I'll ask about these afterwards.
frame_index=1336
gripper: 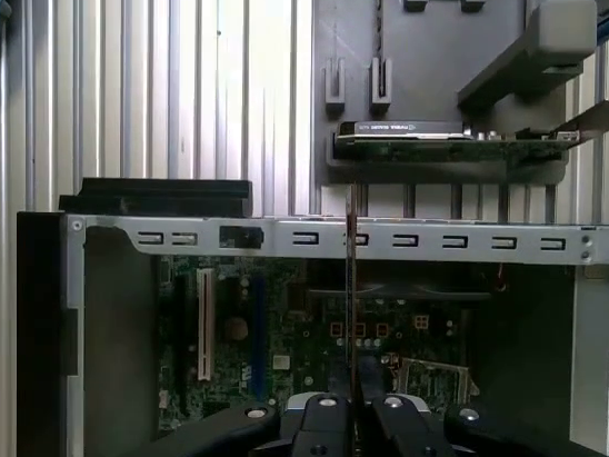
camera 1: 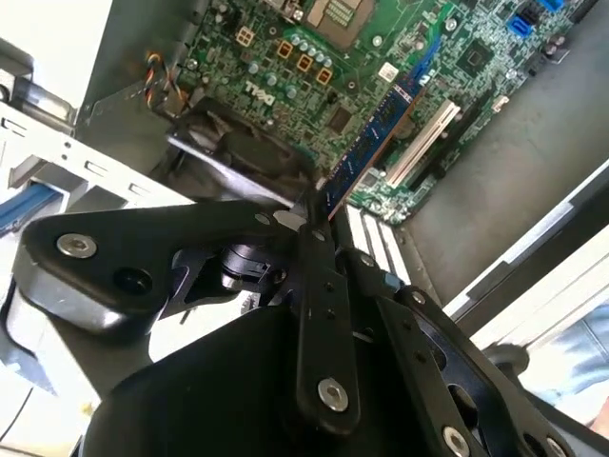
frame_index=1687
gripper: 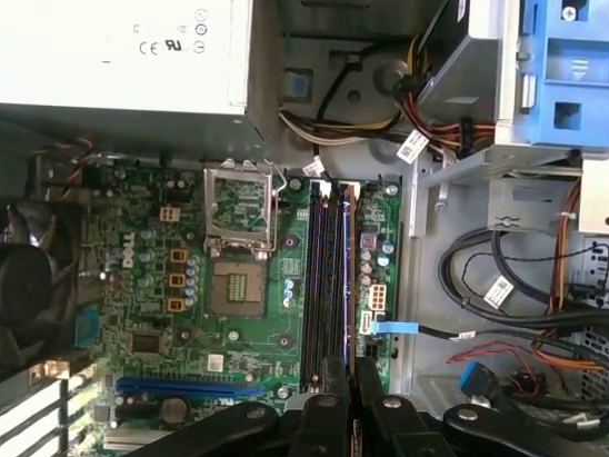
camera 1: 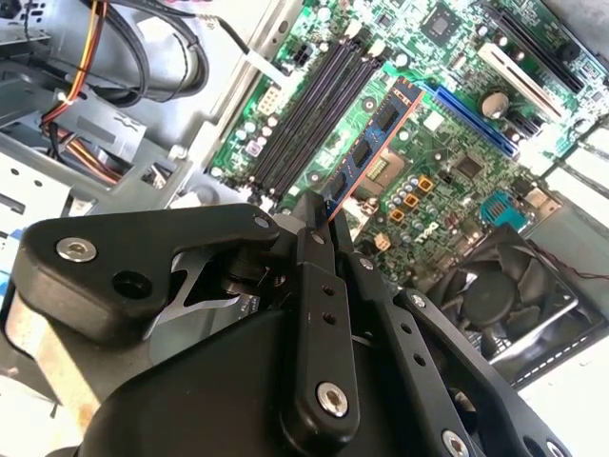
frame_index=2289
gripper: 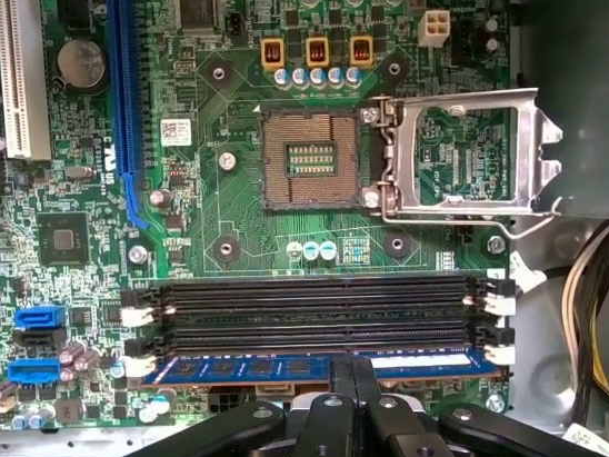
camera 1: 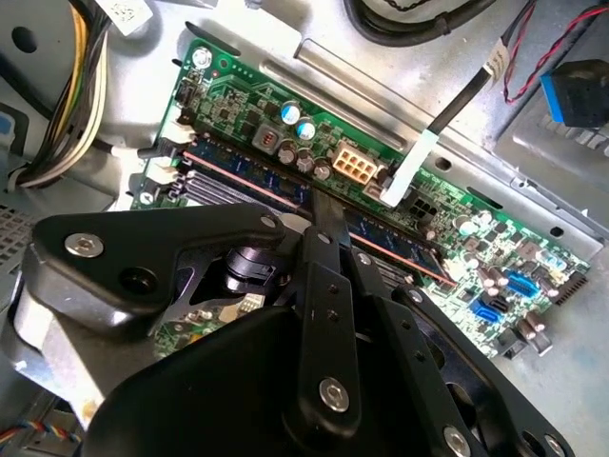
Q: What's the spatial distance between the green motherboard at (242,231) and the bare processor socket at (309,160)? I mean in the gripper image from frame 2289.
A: 4 centimetres
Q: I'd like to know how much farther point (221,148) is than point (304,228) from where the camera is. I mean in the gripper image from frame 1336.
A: 17 centimetres
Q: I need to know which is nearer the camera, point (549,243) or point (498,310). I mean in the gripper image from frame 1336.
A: point (549,243)
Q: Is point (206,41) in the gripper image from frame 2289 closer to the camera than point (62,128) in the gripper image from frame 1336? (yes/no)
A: yes
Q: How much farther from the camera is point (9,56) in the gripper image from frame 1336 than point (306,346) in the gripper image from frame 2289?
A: 18 centimetres
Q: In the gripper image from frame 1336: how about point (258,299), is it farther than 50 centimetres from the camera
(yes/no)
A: no
